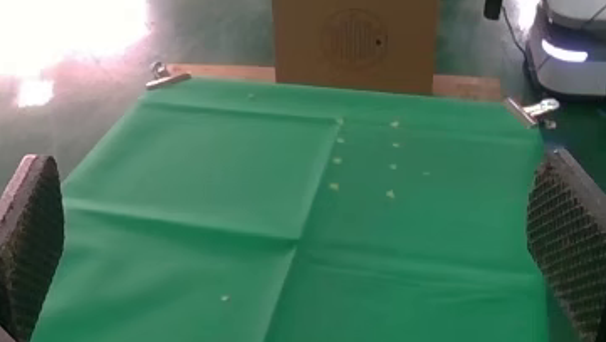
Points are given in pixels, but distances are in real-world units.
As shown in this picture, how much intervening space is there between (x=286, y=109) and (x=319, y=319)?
17.18 inches

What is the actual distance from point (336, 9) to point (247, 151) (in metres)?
0.985

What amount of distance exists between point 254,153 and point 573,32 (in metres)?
1.817

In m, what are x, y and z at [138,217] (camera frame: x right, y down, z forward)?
(-0.208, 0.057, 0.908)

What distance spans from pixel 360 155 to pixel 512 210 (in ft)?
0.715

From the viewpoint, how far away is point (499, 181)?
986 mm

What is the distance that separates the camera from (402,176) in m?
0.992

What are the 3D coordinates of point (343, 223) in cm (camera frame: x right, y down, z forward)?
(4.7, 6.4, 90.9)

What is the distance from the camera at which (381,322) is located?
0.780 m

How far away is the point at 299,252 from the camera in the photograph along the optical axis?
86.3cm

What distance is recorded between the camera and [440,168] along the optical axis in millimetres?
1013

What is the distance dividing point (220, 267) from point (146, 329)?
0.118 metres

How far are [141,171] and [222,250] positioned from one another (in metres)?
0.199

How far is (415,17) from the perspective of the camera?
1.931 meters

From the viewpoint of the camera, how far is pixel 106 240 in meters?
0.870

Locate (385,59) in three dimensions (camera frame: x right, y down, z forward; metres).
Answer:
(0.220, -0.307, 2.009)

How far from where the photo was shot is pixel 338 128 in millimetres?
1085

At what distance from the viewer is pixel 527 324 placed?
78.2 centimetres
